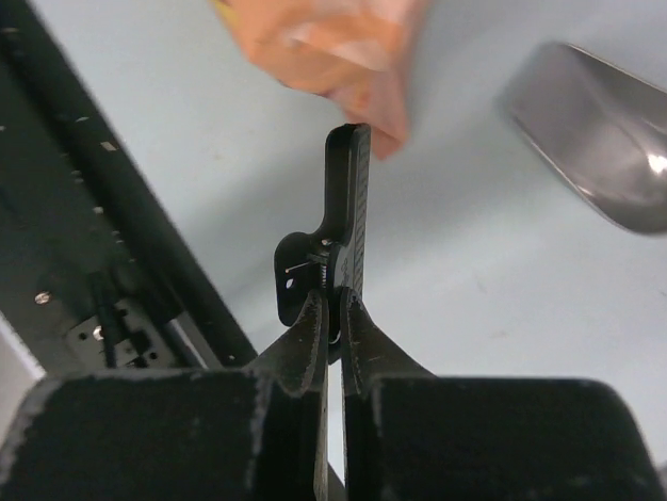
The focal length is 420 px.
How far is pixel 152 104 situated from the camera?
11.89 inches

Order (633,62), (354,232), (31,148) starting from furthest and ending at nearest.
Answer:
1. (31,148)
2. (633,62)
3. (354,232)

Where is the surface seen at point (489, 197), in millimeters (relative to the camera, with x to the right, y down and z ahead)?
(112, -38, 297)

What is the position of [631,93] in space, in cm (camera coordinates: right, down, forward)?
(18.9, -10.0, 26.0)

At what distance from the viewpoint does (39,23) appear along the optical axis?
302 mm

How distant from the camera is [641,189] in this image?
28.0 cm

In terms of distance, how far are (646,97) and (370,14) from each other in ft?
0.67

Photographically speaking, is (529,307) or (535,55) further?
(529,307)

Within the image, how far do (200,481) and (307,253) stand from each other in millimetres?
123

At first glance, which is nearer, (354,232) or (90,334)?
(354,232)

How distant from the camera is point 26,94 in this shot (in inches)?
12.01

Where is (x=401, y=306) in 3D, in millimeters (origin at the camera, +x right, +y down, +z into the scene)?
(51, 42, 317)

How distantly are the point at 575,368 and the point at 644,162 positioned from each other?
0.16 meters

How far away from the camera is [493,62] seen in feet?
0.92

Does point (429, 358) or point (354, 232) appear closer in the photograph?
point (354, 232)

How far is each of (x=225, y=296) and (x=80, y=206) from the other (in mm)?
128

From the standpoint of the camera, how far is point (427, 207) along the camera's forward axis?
0.30 meters

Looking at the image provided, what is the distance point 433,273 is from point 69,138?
29.5 cm

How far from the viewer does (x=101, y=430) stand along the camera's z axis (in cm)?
3.2

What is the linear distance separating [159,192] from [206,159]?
0.04 m

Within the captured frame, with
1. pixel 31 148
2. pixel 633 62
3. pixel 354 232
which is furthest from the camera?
pixel 31 148

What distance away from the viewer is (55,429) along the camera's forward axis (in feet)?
0.10

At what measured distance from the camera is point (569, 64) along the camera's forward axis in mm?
255
